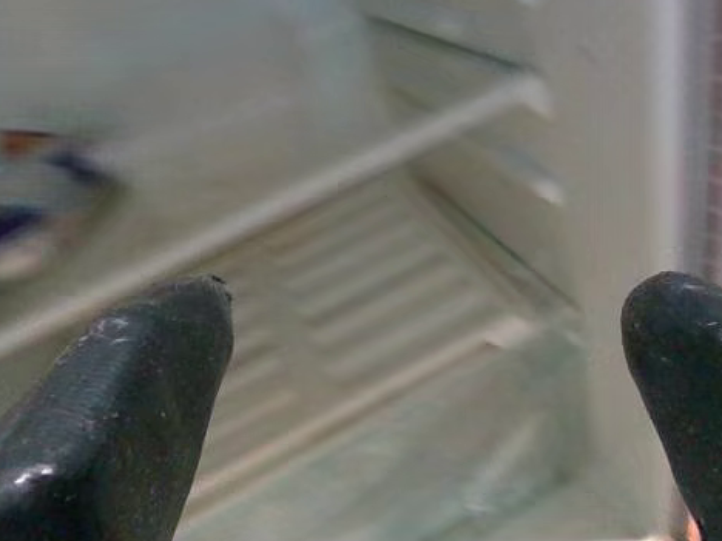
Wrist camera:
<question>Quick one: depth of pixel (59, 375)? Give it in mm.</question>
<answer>roughly 67 mm</answer>
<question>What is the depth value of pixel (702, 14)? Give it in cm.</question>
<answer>roughly 22.7 cm</answer>
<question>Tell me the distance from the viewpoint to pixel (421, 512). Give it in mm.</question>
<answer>roughly 538 mm</answer>
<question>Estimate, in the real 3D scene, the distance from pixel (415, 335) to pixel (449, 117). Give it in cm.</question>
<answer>roughly 17.1 cm</answer>
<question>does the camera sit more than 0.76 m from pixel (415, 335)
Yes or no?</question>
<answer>no</answer>
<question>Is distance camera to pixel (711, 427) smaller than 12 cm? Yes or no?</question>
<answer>yes</answer>
